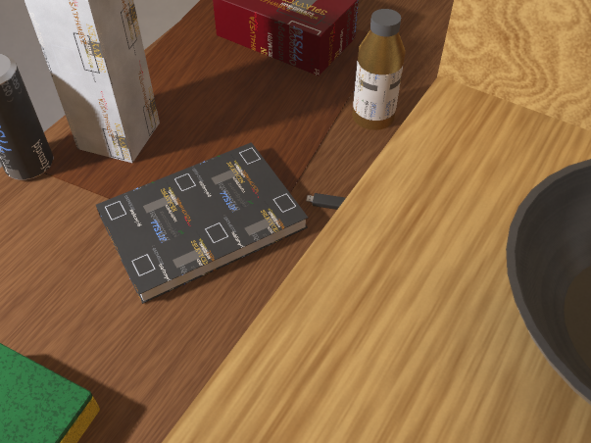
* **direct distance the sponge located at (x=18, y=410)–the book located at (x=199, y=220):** 23.3 centimeters
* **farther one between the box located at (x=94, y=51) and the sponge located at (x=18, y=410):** the box
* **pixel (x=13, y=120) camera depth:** 62.1 centimeters
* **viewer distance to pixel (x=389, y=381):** 23.5 centimeters
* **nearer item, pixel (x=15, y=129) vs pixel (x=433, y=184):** pixel (x=433, y=184)
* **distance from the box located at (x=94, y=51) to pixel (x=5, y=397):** 31.0 centimeters
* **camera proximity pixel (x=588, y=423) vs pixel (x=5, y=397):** pixel (x=588, y=423)
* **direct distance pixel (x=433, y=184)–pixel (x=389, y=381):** 9.9 centimeters
